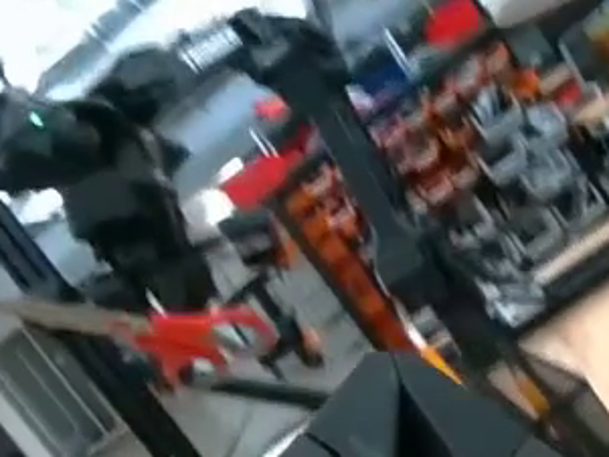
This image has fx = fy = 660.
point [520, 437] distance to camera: 2.8 inches.
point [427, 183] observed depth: 88.2 inches.
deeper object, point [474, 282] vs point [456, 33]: Point [456, 33].
